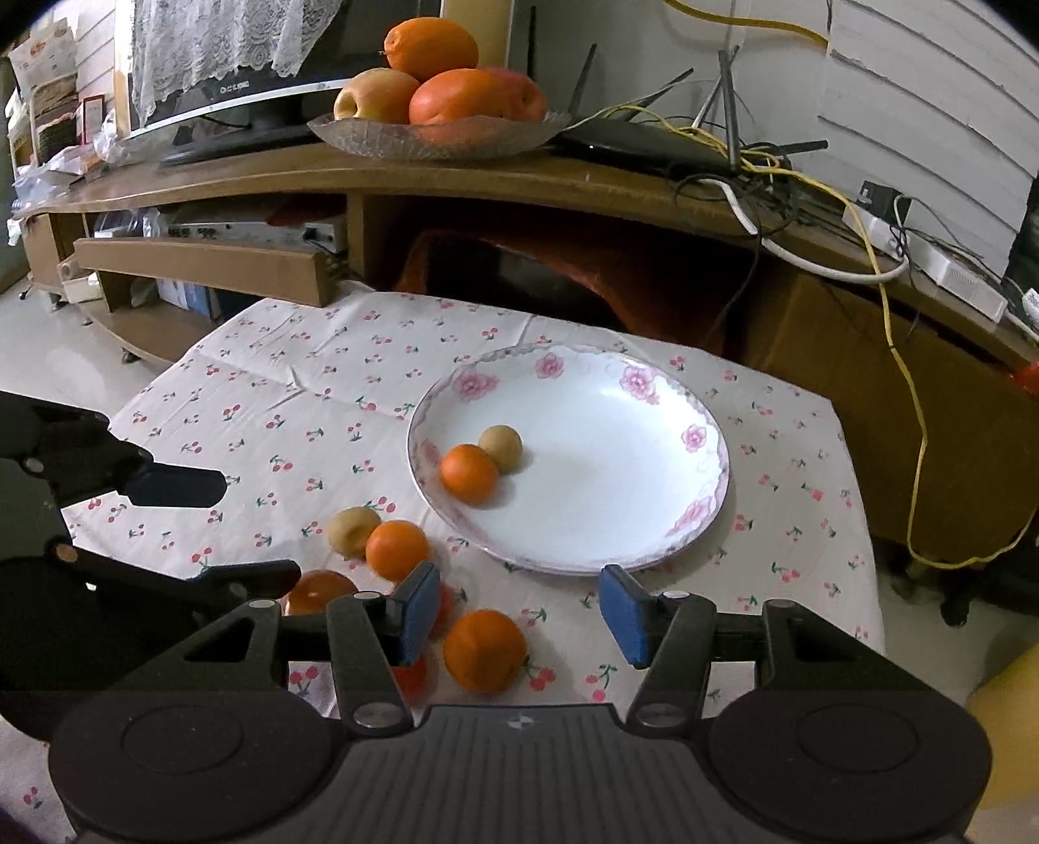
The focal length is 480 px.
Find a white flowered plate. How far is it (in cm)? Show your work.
Location: (715, 455)
Endpoints: (408, 447), (728, 472)
Apparent size = sqrt((728 - 408)^2 + (472 - 447)^2) = 321 px
Actual size ≈ 17.8 cm
Distance from the camera = focal length * actual size / apparent size = 480 * 17.8 / 321 = 26.6 cm
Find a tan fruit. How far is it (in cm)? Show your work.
Location: (502, 446)
Endpoints: (488, 427), (519, 465)
Apparent size = sqrt((519 - 488)^2 + (465 - 427)^2) = 49 px
Actual size ≈ 2.9 cm
Distance from the camera = focal length * actual size / apparent size = 480 * 2.9 / 49 = 28.4 cm
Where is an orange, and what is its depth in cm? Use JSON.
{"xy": [484, 650], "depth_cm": 18.3}
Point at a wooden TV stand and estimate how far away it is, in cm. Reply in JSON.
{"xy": [585, 176], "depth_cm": 35.1}
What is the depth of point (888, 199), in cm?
35.5
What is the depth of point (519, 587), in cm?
23.5
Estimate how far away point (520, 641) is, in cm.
19.2
